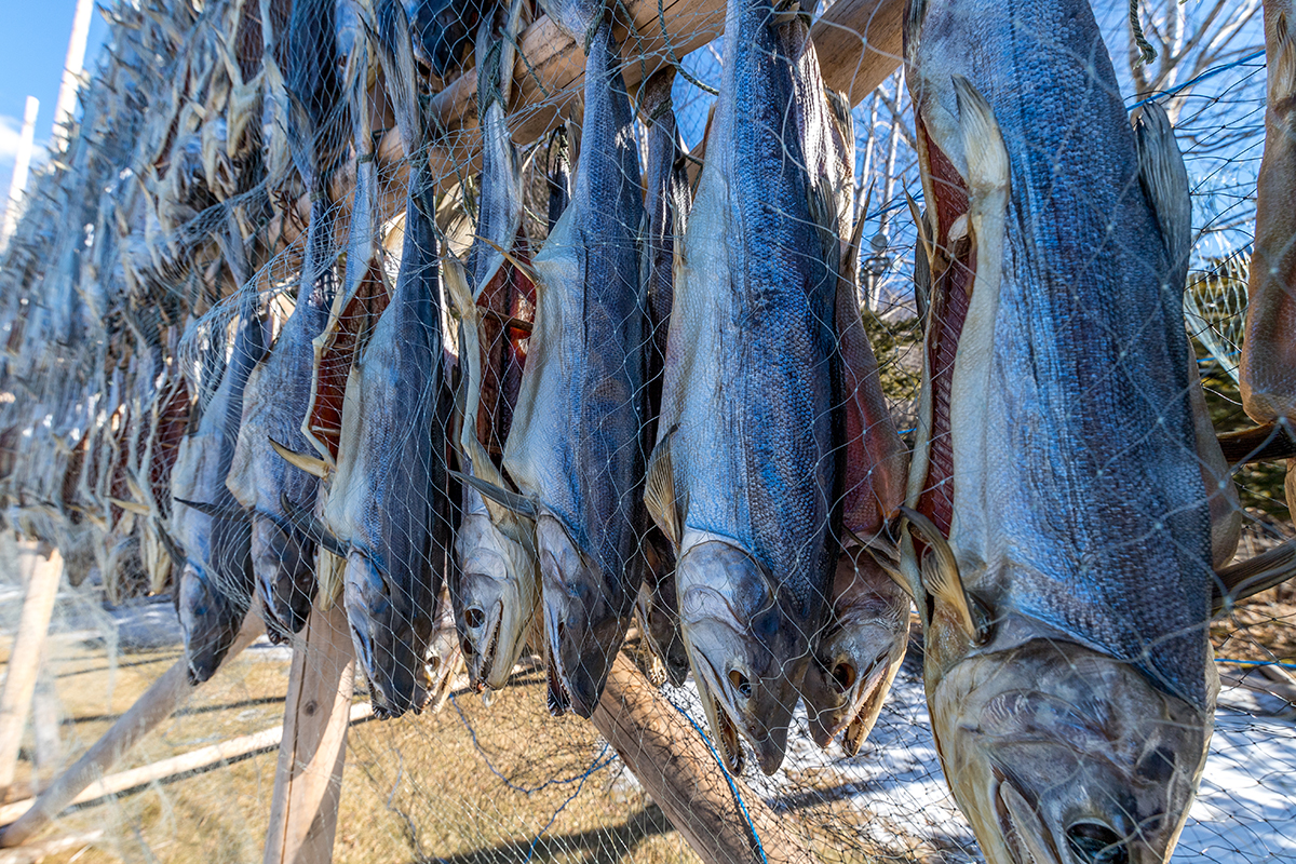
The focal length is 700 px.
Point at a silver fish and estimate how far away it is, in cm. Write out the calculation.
Position in the image: (856, 572)
Opposite edges: (853, 752), (861, 223)
Size in the image = √((861 - 853)² + (752 - 223)²) = 529 px
Actual size ≈ 39.4 cm
Depth = focal length · actual size / size in the image = 700 · 39.4 / 529 = 52.1 cm
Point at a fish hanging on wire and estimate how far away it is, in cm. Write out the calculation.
Position in the image: (661, 299)
Opposite edges: (661, 677), (666, 66)
Size in the image = √((666 - 661)² + (677 - 66)²) = 611 px
Actual size ≈ 56.7 cm
Depth = focal length · actual size / size in the image = 700 · 56.7 / 611 = 65.0 cm
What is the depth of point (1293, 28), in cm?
37.7
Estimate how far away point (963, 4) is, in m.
0.459
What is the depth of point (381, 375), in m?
0.761
